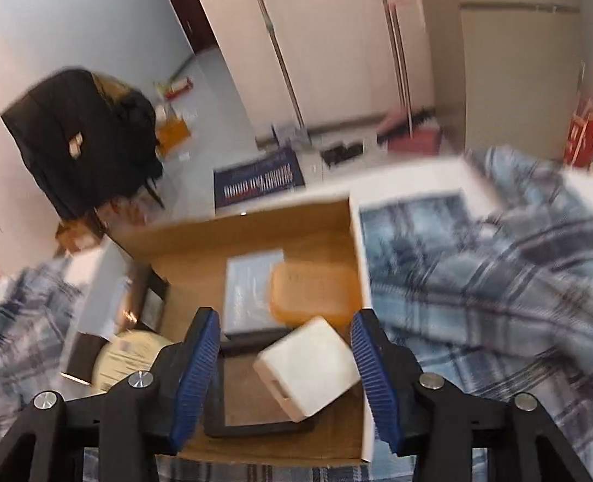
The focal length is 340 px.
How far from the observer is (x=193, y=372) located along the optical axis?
3.23 inches

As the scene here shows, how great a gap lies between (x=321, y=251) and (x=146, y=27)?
11.864 feet

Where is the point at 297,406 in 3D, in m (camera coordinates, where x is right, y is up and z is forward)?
(0.001, -0.090, 0.167)

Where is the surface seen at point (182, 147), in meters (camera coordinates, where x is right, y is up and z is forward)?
(-0.747, 0.611, 2.050)

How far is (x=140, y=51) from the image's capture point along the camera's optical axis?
260.2cm

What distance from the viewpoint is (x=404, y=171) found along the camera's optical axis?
322 mm

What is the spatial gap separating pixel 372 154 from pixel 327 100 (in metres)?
0.34

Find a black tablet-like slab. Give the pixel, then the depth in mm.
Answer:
(250, 405), 201 mm

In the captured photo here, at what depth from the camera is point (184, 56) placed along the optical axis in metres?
3.46

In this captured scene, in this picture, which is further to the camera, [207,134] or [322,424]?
[207,134]

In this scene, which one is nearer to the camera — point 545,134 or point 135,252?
point 135,252

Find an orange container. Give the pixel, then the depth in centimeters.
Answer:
(311,291), 21.8 centimeters

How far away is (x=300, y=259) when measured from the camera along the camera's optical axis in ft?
0.88

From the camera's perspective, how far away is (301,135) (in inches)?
63.48

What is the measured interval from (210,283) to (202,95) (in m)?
2.74

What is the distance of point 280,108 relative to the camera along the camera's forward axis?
156.5 centimetres

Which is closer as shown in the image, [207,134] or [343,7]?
[343,7]

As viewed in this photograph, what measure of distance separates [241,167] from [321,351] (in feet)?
5.15

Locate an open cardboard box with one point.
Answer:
(354, 279)

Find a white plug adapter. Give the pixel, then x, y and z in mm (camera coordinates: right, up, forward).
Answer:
(311, 366), at (9, -72, 183)

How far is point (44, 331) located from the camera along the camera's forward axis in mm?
271
